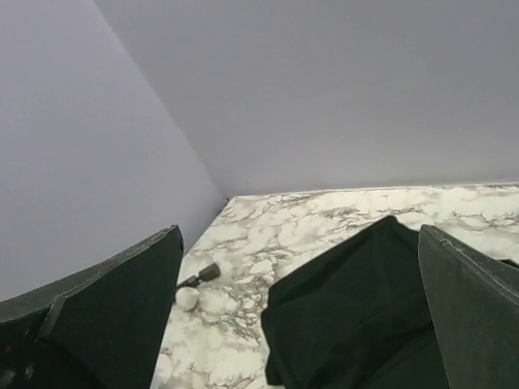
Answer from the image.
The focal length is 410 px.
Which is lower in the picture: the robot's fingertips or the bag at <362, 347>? The bag at <362, 347>
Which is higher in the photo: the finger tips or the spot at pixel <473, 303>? The finger tips
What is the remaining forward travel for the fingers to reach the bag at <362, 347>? 3.9 in
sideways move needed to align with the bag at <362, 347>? Right 2.8 in
